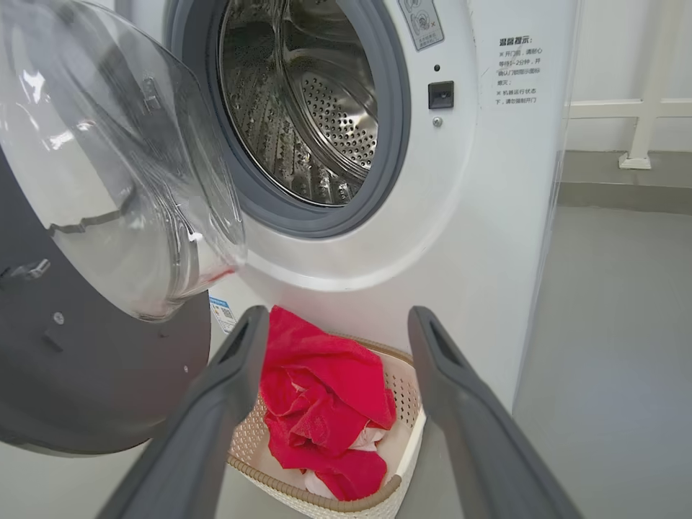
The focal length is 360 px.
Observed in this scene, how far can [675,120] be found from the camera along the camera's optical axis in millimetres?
1049

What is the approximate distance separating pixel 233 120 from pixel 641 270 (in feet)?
2.94

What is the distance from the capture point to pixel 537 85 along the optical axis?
28.1cm

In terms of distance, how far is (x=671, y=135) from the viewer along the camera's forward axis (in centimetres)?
107.4

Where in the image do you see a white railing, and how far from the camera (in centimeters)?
(644,109), 100.6 centimeters

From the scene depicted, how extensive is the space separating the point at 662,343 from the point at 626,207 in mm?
512

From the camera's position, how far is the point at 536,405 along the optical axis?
0.56 meters

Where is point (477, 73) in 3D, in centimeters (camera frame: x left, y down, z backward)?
(-10.4, -14.8, -29.7)

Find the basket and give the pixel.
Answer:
(399, 404)

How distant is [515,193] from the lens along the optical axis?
330 mm

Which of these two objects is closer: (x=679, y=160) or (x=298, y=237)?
(x=298, y=237)

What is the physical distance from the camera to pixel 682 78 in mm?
974

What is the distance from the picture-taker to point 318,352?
51.0 centimetres

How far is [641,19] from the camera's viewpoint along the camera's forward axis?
0.94 meters

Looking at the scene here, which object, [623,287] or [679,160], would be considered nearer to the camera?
[623,287]

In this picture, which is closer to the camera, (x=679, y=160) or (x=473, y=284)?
(x=473, y=284)

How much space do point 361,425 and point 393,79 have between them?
16.63 inches

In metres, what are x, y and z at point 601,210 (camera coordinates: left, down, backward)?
(-0.713, -0.135, -1.027)

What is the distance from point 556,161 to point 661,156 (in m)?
1.09
